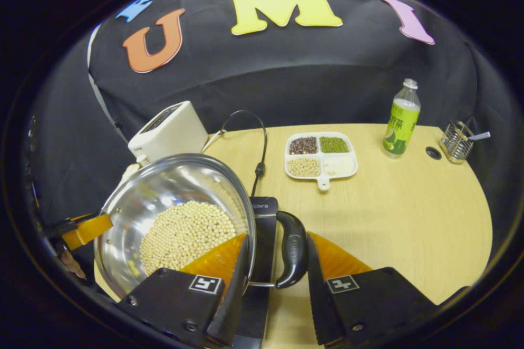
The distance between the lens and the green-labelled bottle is 26.1 centimetres.
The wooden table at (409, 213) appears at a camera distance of 23.6 centimetres.
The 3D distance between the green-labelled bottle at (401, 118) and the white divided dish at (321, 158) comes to 20.9 centimetres.
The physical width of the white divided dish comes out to 16.4 centimetres.
